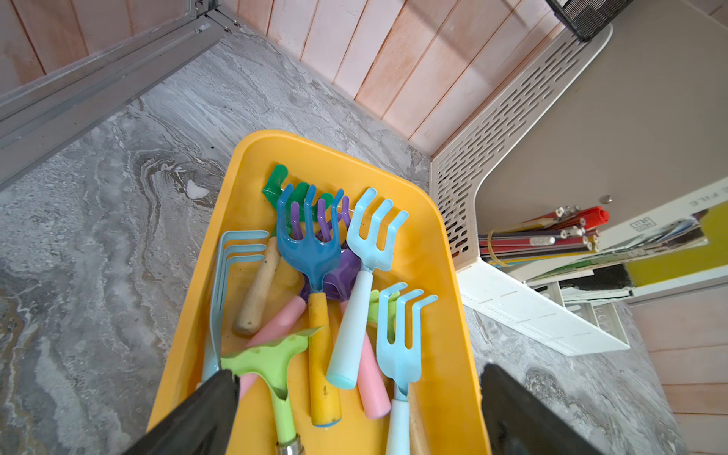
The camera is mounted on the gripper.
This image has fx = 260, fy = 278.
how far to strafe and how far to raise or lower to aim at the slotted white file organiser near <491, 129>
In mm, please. right 198, up 45
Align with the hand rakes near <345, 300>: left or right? left
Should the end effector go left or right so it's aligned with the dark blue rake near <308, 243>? left
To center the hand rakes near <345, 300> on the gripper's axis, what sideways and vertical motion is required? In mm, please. left 11, down 66
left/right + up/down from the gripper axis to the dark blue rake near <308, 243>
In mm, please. left 45, down 23
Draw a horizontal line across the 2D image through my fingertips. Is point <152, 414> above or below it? below
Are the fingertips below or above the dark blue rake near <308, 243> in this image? below
